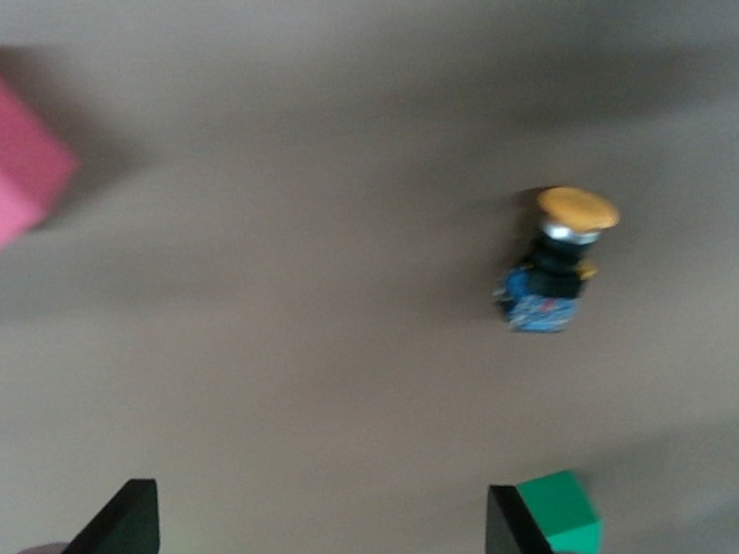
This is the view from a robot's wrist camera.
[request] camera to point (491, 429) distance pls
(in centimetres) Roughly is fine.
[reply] 41 cm
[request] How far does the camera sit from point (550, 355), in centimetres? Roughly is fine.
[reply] 38 cm
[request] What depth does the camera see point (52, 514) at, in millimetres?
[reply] 365 mm
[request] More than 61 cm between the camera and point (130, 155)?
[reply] Nope
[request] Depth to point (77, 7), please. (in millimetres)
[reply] 224 mm
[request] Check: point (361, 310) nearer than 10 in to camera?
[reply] Nope
